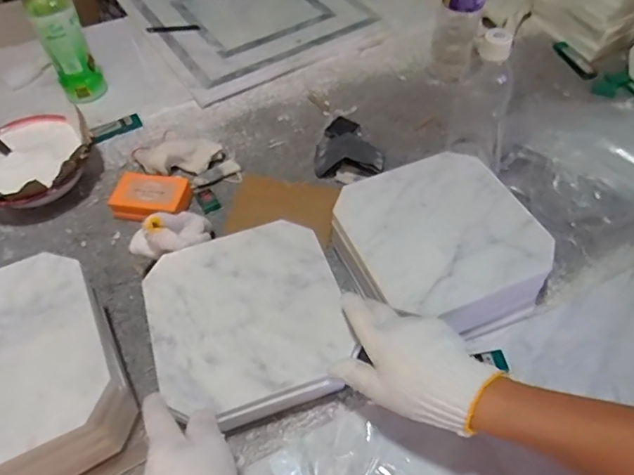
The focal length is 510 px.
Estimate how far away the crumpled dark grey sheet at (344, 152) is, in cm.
73.6
